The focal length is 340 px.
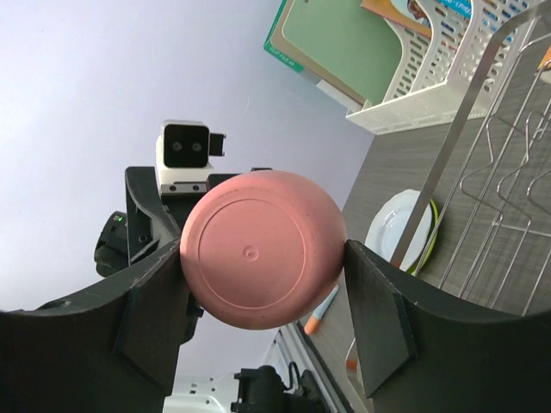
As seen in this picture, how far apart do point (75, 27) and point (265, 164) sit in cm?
46.7

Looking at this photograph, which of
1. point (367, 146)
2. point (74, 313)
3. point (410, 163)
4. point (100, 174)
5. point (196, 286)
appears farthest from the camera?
point (367, 146)

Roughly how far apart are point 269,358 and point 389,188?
0.51 m

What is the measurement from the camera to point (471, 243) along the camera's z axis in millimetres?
407

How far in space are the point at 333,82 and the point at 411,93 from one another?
167 mm

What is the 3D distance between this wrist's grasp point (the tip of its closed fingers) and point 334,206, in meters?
0.04

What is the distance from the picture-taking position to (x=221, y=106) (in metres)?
0.73

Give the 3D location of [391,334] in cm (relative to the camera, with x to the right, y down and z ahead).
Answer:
(2.9, 3.3, 8.6)

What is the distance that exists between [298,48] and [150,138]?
0.36 meters

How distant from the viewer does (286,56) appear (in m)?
0.61

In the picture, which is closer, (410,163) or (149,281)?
(149,281)

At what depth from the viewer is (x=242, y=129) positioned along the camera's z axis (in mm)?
745

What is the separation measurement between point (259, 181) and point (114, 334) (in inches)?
2.68

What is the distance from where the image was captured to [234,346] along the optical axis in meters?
0.83

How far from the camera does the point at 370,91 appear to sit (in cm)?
61.4

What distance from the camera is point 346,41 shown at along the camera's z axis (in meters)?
0.58

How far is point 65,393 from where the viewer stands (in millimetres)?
60

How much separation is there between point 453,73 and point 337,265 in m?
0.42

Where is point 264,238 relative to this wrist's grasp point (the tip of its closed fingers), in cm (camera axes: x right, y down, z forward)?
(-0.1, -0.6, -3.1)

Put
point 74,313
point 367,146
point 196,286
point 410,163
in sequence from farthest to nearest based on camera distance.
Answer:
point 367,146 → point 410,163 → point 196,286 → point 74,313

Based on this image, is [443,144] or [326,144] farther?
[326,144]

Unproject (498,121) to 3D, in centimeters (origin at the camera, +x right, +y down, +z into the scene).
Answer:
(29.4, -11.2, 44.3)

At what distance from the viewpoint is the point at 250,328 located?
123 millimetres

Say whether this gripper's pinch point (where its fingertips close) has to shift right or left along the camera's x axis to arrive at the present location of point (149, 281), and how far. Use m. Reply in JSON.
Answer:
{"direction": "left", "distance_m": 0.032}

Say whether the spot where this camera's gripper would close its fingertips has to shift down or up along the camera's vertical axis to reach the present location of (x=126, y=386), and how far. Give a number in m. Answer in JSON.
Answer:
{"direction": "down", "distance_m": 0.024}

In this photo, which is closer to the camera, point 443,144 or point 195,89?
point 443,144

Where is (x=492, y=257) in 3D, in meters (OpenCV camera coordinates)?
(0.240, 0.058, 0.373)
